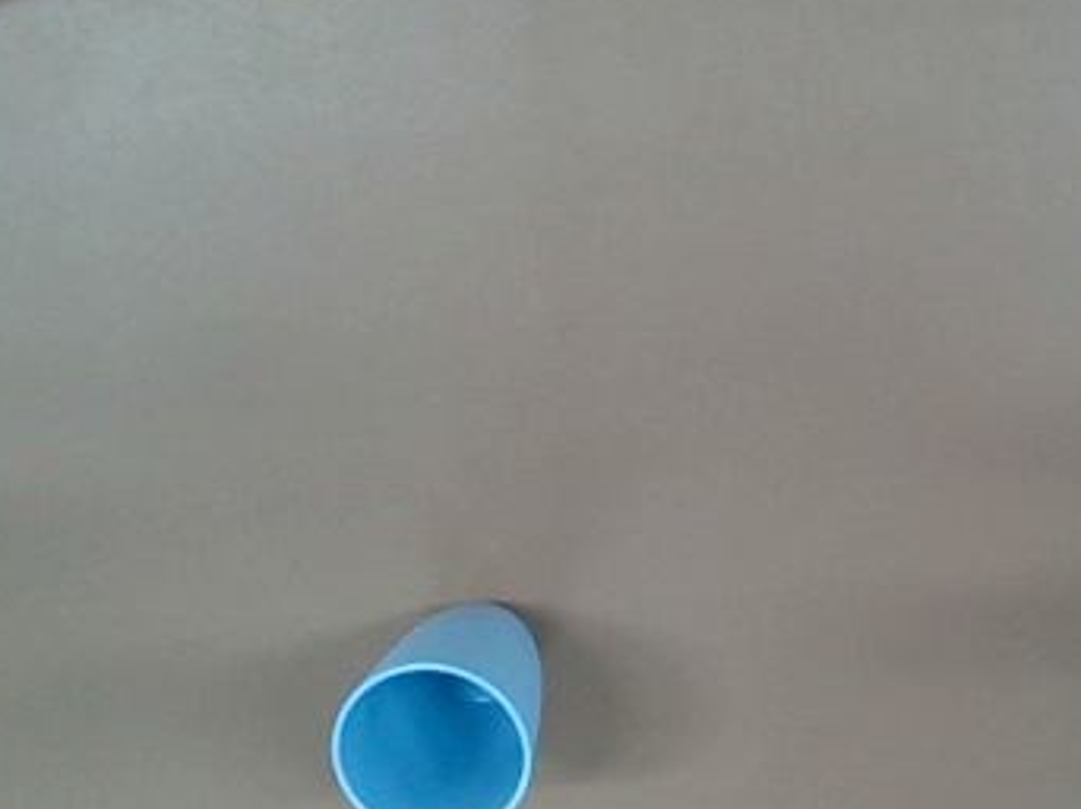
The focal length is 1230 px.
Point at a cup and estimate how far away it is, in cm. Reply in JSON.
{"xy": [434, 737], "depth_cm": 54.3}
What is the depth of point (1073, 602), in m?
0.578
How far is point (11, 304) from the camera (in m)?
0.540
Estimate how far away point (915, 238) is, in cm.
53.6
